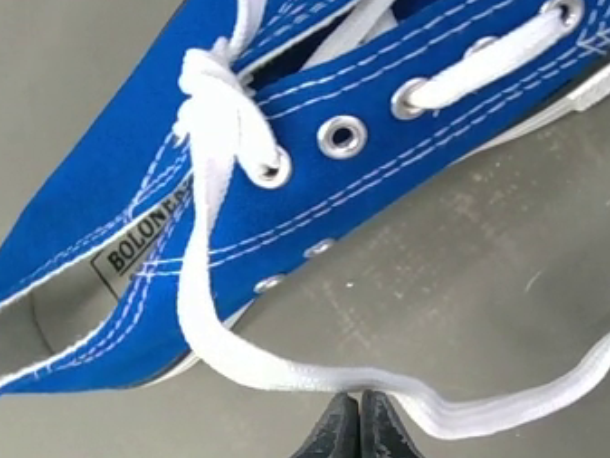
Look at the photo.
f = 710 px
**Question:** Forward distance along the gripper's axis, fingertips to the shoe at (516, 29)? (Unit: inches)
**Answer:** approximately 1.9 inches

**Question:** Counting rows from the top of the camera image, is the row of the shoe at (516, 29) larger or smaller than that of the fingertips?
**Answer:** smaller

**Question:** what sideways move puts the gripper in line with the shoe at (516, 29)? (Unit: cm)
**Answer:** right: 3.1 centimeters

